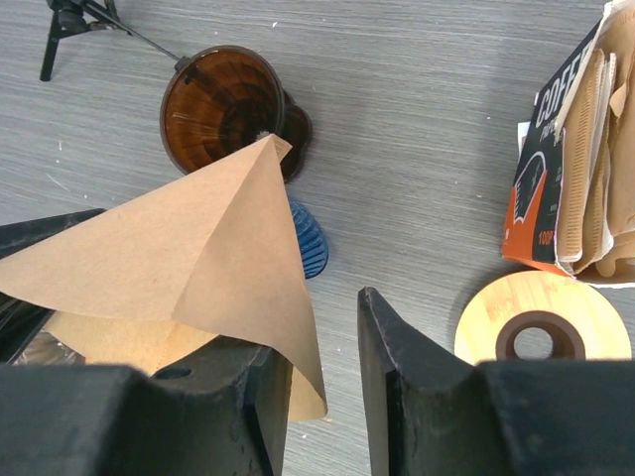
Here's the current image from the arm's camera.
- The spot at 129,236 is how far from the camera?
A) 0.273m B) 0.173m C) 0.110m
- C
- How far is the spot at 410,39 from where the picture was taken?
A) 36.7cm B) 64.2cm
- A
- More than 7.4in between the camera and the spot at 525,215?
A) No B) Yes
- B
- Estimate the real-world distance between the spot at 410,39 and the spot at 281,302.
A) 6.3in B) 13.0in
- B
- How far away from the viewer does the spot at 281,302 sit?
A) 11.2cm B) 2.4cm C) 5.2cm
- A
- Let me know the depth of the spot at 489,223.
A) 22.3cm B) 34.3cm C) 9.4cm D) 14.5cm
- B
